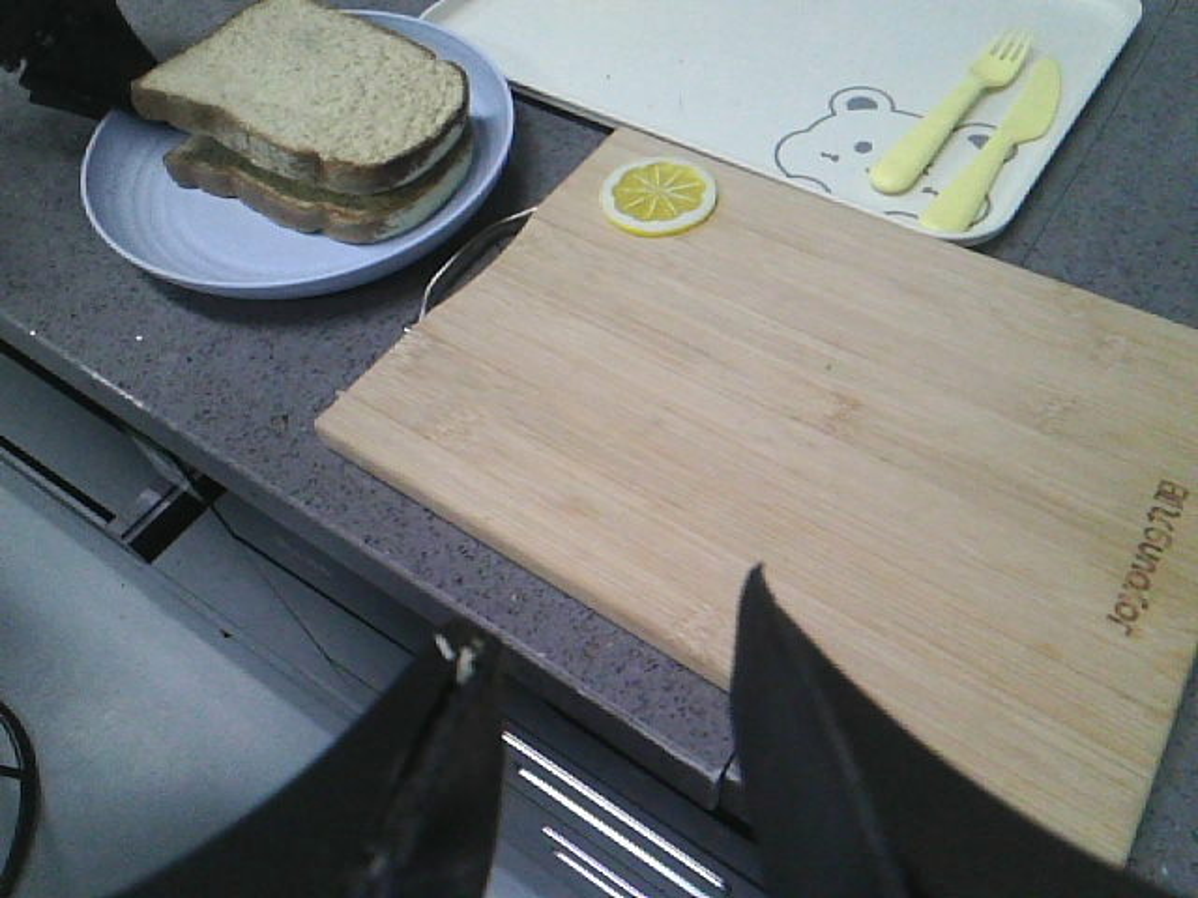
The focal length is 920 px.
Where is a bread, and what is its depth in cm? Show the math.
Location: (322, 94)
Opposite edges: (194, 47), (449, 148)
Size in the image = sqrt((449 - 194)^2 + (148 - 47)^2) = 274 px
Actual size: about 14.5 cm
Depth = focal length * actual size / size in the image = 920 * 14.5 / 274 = 48.7 cm
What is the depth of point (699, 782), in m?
0.320
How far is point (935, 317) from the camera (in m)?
0.405
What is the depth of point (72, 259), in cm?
49.1
